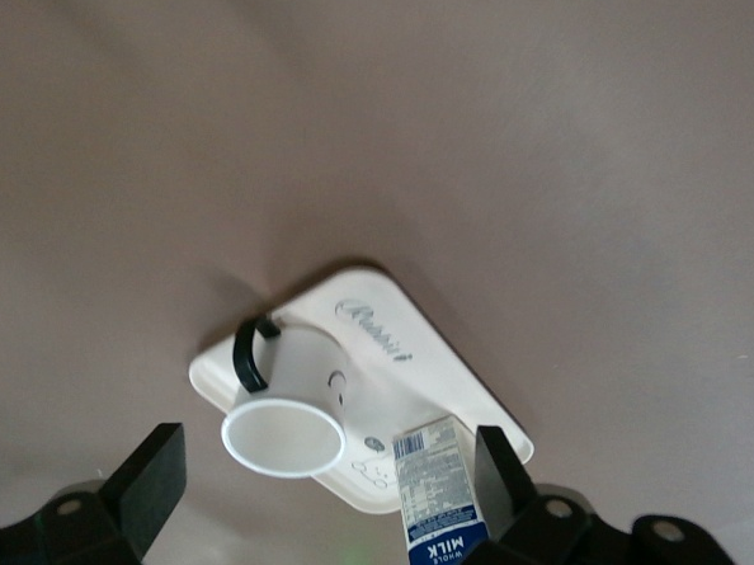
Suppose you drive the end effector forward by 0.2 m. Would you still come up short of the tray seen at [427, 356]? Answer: yes
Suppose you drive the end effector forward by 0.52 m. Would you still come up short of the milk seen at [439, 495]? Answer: no
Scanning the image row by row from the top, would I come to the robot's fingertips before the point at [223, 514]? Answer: yes
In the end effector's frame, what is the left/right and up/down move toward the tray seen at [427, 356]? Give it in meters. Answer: 0.069 m right, 0.041 m down
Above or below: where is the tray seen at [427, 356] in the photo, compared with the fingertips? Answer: above
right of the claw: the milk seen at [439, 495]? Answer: yes
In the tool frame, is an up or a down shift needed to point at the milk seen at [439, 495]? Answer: down
